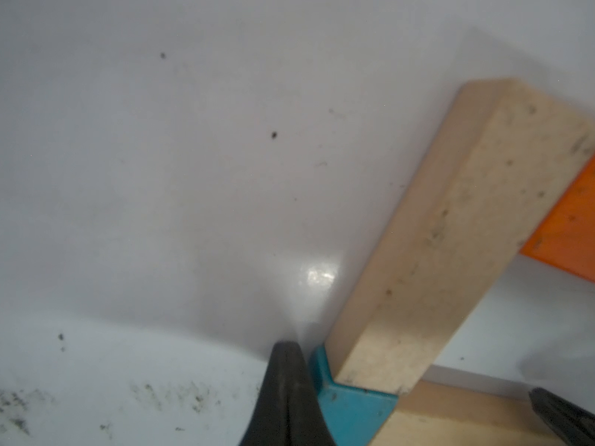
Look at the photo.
### Camera distance of the point at x=578, y=302? Give it in mm.
98 mm

### What's the camera depth reading for the point at x=252, y=398? Give it in mm.
105 mm

### Distance of the point at x=252, y=398 relative to the point at x=344, y=163? Give it in mm.
97 mm

### I'm checking: the point at x=344, y=163 further than 170 mm from the camera? (Y/N)
N

